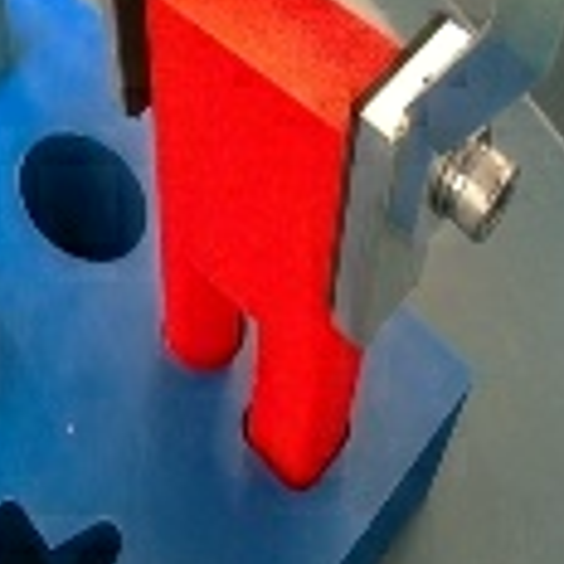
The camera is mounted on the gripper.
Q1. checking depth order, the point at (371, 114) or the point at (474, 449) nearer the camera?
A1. point at (371, 114)

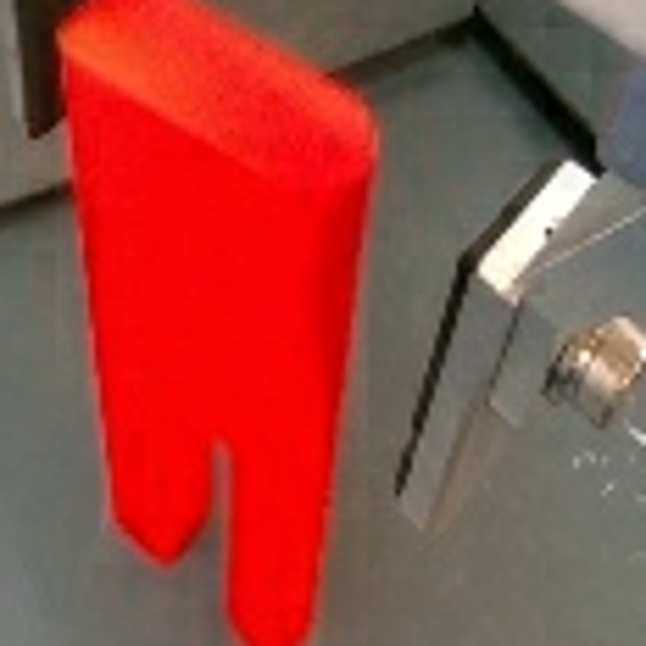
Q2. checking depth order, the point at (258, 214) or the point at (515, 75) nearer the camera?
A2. point at (258, 214)

